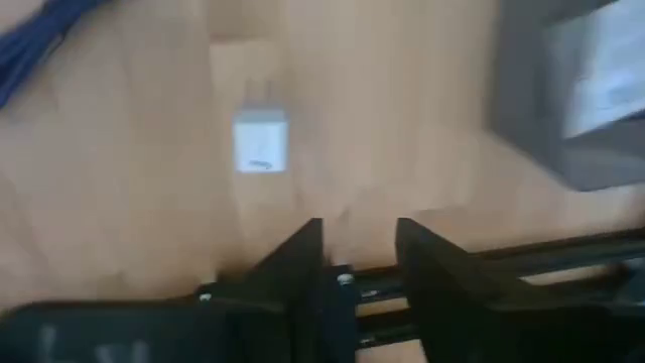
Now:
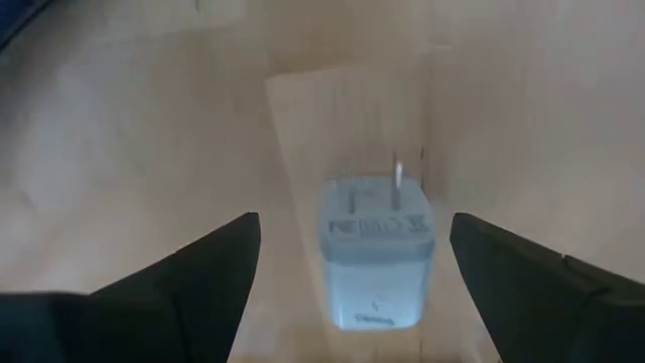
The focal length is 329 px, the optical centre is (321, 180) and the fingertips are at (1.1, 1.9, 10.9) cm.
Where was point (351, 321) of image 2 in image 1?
[247, 166]
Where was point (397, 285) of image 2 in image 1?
[269, 138]
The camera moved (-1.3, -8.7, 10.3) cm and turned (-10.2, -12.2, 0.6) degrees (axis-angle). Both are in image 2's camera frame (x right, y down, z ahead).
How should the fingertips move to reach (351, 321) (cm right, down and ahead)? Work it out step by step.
In image 1: (247, 166)
Lens distortion: small
With the camera's turn undone = (247, 166) rotated by (10.2, 12.2, -0.6) degrees = (317, 108)
Shift in y = 108 - 321 = -213 px
Pixels from centre = 108 - 180 = -72 px
Depth = (focal length * move down - pixels from centre * move ahead) / shift = (329 * (-8.7) - (-72) * 10.3) / (-213) = (-2862.3 - (-741.6)) / (-213) = -2120.7 / (-213) = 10.0 cm
Right of the camera = (x - centre x) * depth / focal length = (351 - 321) * 10.0 / 329 = 0.9 cm
Down from the camera = (y - centre y) * depth / focal length = (321 - 180) * 10.0 / 329 = 4.3 cm
Offset = (right, down, depth) - fingertips = (0.9, 4.3, 10.0) - (1.1, 1.9, 10.9) = (-0.2, 2.4, -0.9) cm
If I closed now, would that point be between the fingertips? no
